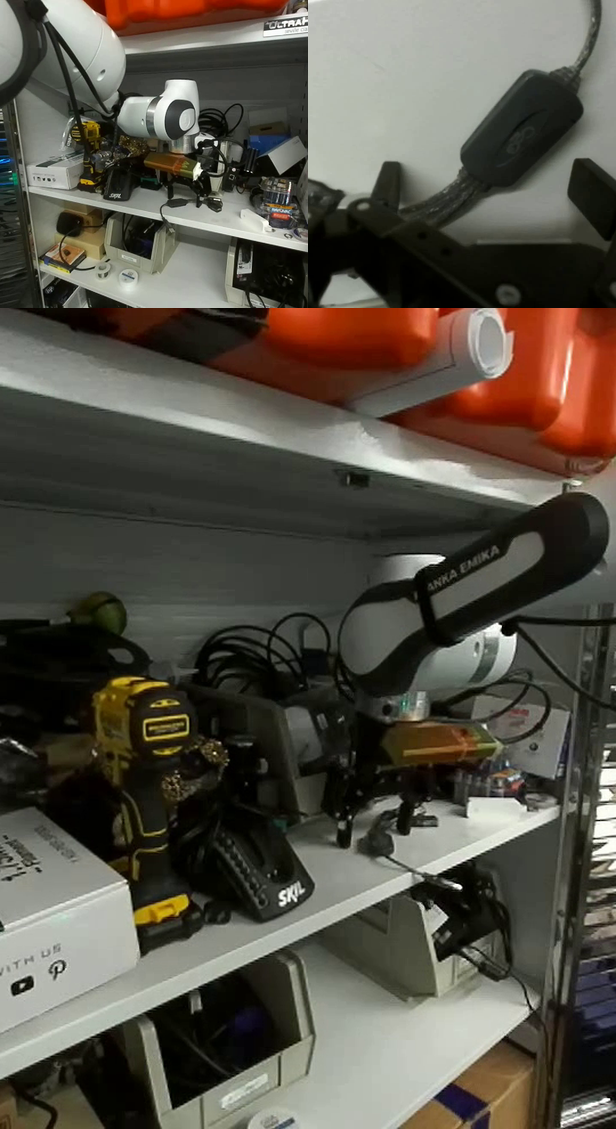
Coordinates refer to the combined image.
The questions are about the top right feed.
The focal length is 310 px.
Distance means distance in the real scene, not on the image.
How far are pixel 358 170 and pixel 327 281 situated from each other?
0.209 feet

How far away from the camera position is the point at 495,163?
5.98 inches

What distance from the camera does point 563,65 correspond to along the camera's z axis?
148 millimetres

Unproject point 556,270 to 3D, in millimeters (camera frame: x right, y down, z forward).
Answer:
(25, 32, 87)

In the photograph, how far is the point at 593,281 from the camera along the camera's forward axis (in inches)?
2.98

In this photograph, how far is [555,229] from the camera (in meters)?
0.191

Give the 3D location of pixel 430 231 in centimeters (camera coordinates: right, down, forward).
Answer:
(-0.9, 2.3, 9.1)

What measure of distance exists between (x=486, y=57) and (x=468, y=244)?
0.354ft

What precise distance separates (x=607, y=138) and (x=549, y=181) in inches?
1.43

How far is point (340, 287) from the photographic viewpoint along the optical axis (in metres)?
0.196

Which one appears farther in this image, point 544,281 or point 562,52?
point 562,52

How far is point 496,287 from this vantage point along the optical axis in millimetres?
70

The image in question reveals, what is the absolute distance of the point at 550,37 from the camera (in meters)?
0.142

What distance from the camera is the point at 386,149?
0.506 feet

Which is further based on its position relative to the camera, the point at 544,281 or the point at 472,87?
the point at 472,87

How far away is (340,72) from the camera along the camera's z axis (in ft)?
0.440

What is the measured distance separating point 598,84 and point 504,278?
0.116m

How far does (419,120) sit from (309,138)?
0.054 metres

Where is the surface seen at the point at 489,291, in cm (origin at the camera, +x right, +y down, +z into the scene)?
(0.6, 3.0, 6.9)

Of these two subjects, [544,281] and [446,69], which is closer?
[544,281]

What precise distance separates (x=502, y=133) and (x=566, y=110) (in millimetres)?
29
